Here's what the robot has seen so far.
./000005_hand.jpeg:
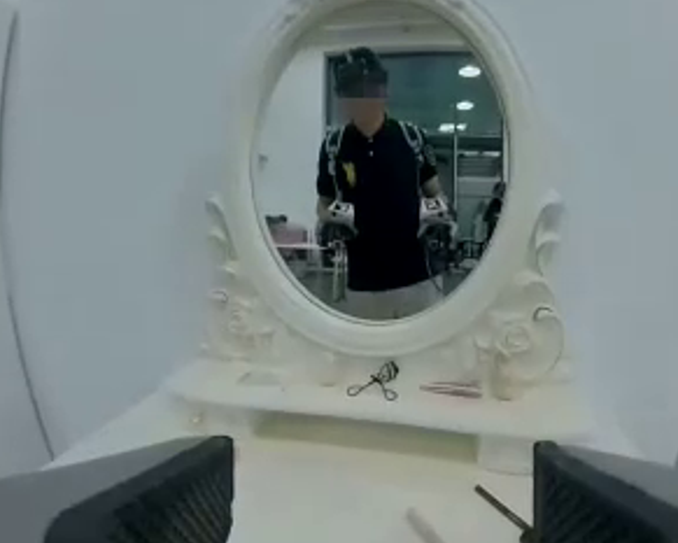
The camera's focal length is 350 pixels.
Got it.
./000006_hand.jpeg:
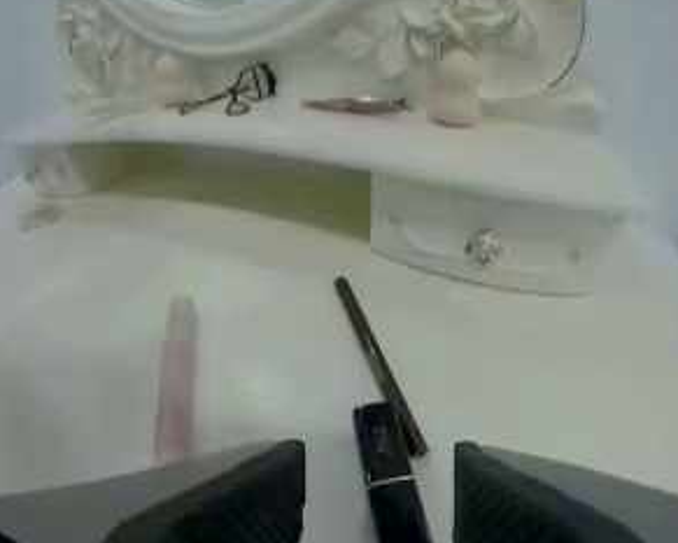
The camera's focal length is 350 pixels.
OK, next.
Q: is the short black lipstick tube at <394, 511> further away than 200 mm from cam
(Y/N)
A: N
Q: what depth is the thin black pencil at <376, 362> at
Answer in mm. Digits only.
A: 197
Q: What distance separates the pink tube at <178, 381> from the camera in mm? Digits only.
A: 193
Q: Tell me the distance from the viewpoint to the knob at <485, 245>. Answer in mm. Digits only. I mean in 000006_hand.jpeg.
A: 211
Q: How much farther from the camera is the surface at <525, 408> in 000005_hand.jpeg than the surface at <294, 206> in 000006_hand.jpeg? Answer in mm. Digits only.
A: 144
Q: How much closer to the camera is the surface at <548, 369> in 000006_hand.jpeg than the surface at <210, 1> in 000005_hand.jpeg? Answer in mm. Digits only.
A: 433
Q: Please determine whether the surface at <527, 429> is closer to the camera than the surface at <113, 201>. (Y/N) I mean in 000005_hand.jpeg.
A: Y
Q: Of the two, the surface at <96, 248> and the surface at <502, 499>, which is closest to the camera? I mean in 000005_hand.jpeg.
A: surface at <502, 499>
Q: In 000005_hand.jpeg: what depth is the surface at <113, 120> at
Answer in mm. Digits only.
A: 730
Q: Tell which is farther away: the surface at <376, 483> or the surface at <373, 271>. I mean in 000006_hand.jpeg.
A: surface at <373, 271>
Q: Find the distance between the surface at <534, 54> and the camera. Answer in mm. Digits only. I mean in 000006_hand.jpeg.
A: 226
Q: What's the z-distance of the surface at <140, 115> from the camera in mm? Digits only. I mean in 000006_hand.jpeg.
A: 353
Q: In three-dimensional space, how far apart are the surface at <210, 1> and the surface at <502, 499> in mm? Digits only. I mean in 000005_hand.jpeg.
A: 1038
